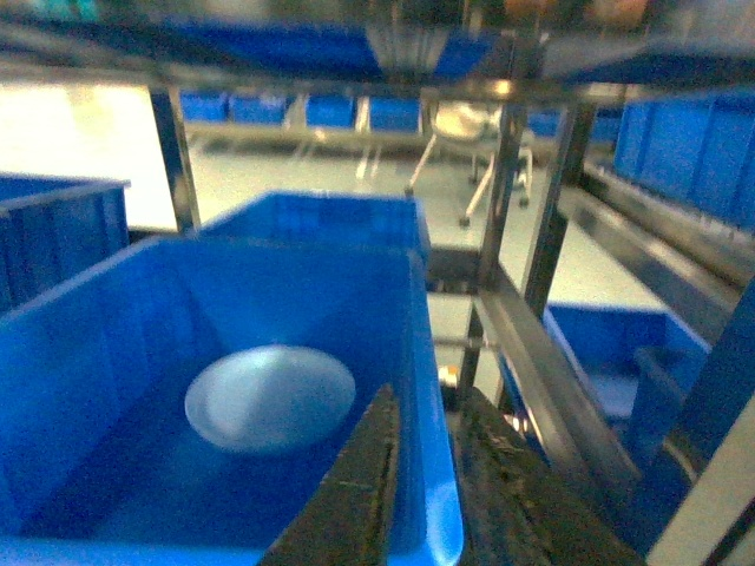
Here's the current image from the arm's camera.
### find the forward offset of the crate seen at 109,476 from the fingertips along the gripper's axis
Answer in a sentence.
In the gripper's forward direction, the gap from the tips to the crate seen at 109,476 measures 0.208 m.

### Which way should I jog the tool to line it up with the crate seen at 109,476, left or right? Answer in a sentence.
For alignment with the crate seen at 109,476, the direction of travel is left.

### In its own camera frame, must the tool tip rise or drop to point straight at the crate seen at 109,476? Answer in a sentence.
Judging by the wrist camera, the tool tip reaches alignment with the crate seen at 109,476 by moving down.

